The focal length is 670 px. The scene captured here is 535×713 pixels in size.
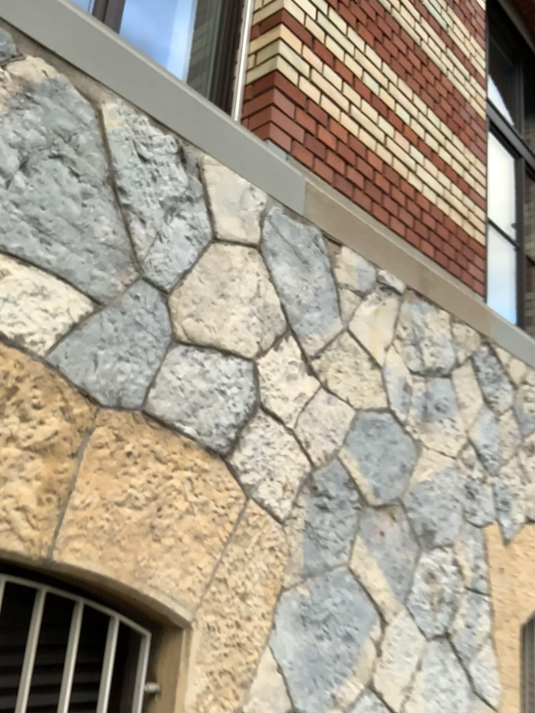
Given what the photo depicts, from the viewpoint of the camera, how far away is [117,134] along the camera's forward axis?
1.77 metres

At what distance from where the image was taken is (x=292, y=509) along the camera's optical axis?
2.07 m

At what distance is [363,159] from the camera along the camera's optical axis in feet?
9.50

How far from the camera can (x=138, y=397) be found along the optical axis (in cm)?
172

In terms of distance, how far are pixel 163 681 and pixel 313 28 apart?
2455mm

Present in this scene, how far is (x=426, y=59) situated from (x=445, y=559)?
8.05 feet

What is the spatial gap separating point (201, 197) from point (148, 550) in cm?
100

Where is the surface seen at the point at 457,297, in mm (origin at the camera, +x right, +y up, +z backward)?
(876, 273, -3105)

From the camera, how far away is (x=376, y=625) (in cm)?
232

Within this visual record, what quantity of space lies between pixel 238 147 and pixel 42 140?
70cm

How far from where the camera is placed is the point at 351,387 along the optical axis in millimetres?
2419

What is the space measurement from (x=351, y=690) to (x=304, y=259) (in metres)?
1.40

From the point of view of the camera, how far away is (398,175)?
3.09 metres

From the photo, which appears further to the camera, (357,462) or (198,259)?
(357,462)

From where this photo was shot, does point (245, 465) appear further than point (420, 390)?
No

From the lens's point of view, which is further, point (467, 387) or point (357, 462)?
point (467, 387)

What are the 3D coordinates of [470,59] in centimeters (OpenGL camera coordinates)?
(117, 172, -392)

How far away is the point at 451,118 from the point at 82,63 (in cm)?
242

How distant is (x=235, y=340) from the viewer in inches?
79.2

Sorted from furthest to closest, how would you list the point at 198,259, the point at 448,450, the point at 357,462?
the point at 448,450
the point at 357,462
the point at 198,259

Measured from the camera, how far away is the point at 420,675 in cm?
248

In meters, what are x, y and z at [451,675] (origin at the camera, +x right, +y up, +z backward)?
(0.72, -1.25, -2.62)

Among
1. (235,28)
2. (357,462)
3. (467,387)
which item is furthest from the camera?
(467,387)
